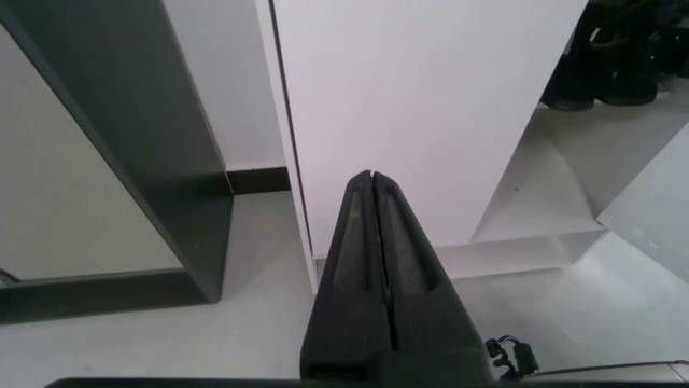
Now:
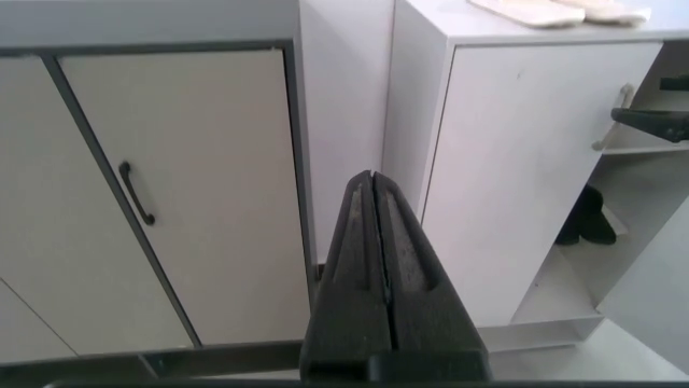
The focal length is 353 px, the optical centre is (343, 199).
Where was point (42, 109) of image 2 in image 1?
out of view
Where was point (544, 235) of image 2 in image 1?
[522, 78]
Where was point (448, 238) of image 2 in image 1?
[341, 83]
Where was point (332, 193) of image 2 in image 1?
[214, 59]
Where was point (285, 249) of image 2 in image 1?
[28, 108]
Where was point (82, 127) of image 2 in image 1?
out of view
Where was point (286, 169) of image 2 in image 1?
out of view
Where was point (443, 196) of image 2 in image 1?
out of view
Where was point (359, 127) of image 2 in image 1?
out of view
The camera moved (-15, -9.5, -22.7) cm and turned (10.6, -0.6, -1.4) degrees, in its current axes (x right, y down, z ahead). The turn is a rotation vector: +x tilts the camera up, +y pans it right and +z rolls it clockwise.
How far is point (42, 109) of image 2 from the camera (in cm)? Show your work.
In image 1: out of view, so can't triangulate
Estimated depth ~ 34.8 cm
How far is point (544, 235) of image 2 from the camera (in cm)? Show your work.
In image 1: (522, 78)
Lens distortion: small
Corrected for the turn = (522, 78) rotated by (-10.6, 0.6, 1.4) degrees = (521, 151)
Disparity in y = 151 - 235 = -84 px
Pixels from centre = 151 - 199 = -48 px
Depth = (focal length * move down - pixels from centre * move ahead) / disparity = (353 * (-9.5) - (-48) * (-22.7)) / (-84) = (-3353.5 - 1089.6) / (-84) = -4443.1 / (-84) = 52.9 cm
